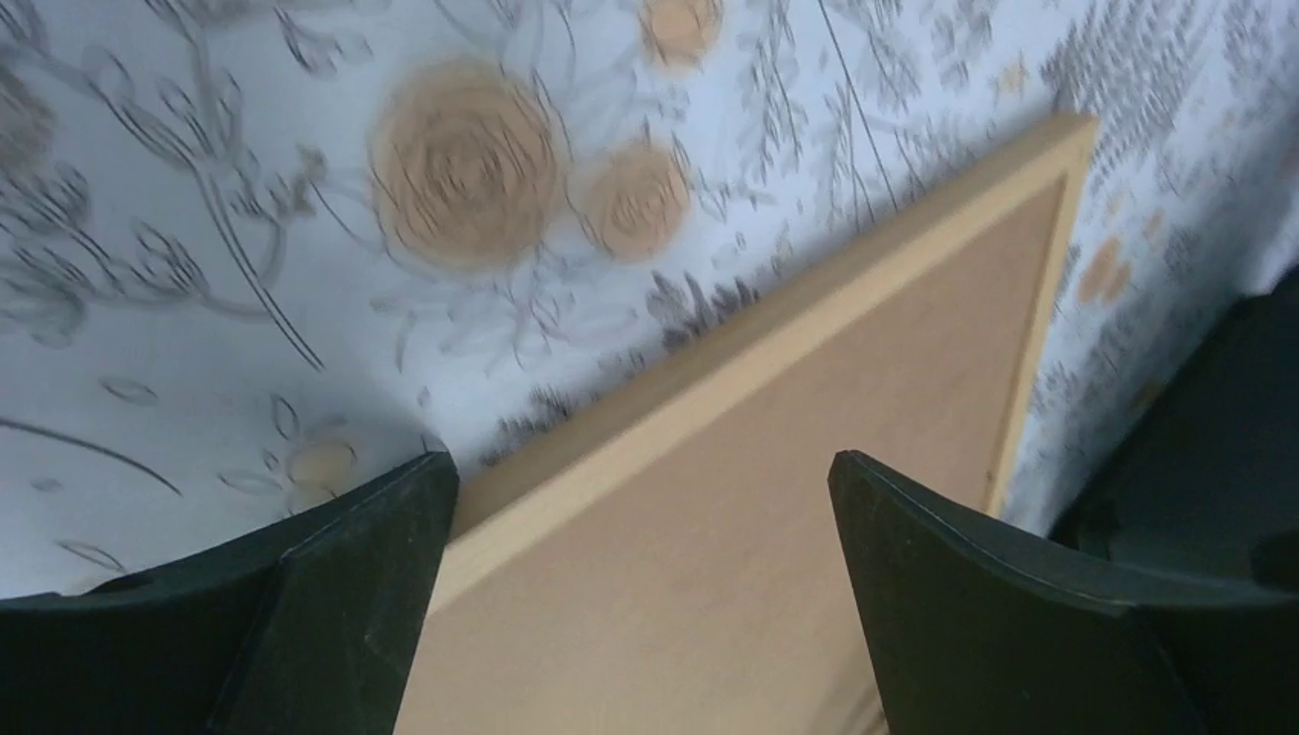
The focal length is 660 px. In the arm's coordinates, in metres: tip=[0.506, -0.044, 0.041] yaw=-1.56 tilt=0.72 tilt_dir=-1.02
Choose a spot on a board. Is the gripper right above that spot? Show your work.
Board: pixel (642, 611)
Spot straight below the gripper: (602, 423)
Offset right in the picture ≈ 0.015 m
Offset up in the picture ≈ -0.081 m
Picture right, in the arm's axes = (cos(yaw), sin(yaw)) = (cos(-1.56), sin(-1.56)) = (0.011, -1.000)
Picture up, in the arm's axes = (-sin(yaw), cos(yaw)) = (1.000, 0.011)
Move = offset right × picture right + offset up × picture up = 0.015 × (0.011, -1.000) + (-0.081) × (1.000, 0.011) = (-0.081, -0.016) m
New position = tip + move = (0.506, -0.044) + (-0.081, -0.016) = (0.425, -0.060) m
Distance to move = √((-0.081)² + (-0.016)²) = 0.083 m
Lined up (within 0.02 m)? 0.083 ≥ 0.02, so no
